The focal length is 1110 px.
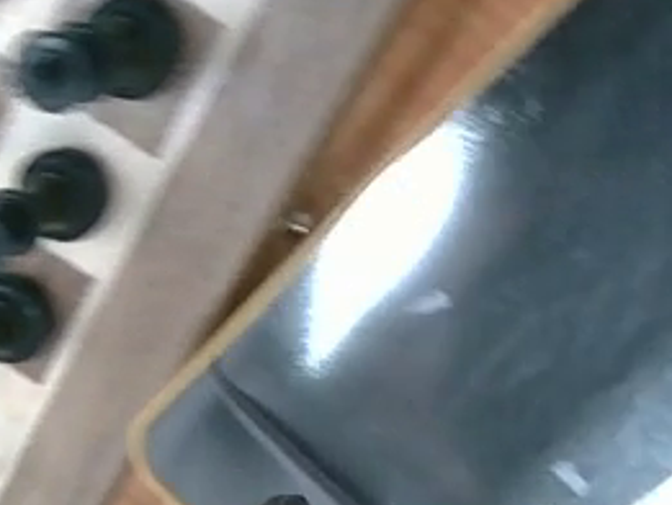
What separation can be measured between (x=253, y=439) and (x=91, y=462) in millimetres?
37

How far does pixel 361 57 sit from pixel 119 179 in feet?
0.186

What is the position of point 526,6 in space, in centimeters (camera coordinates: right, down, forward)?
(3.9, -4.9, 22.8)

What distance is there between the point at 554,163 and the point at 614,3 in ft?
0.110

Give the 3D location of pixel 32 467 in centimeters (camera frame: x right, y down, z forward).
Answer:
(-7.0, 5.0, 26.1)

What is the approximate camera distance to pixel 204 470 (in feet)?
0.775

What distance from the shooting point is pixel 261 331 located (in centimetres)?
25.8

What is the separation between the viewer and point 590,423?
0.813 feet

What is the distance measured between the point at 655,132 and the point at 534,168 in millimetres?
26

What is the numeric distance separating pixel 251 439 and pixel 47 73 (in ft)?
0.341

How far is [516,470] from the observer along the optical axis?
0.838 ft

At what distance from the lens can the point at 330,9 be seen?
8.41 inches

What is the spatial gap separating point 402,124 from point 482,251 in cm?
3.2

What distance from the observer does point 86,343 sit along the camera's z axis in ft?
0.813

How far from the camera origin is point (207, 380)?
25.6cm

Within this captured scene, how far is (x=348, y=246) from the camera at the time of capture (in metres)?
0.248

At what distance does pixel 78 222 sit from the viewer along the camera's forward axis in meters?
0.233

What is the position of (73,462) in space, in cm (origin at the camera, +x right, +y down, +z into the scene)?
(-6.0, 4.9, 25.8)
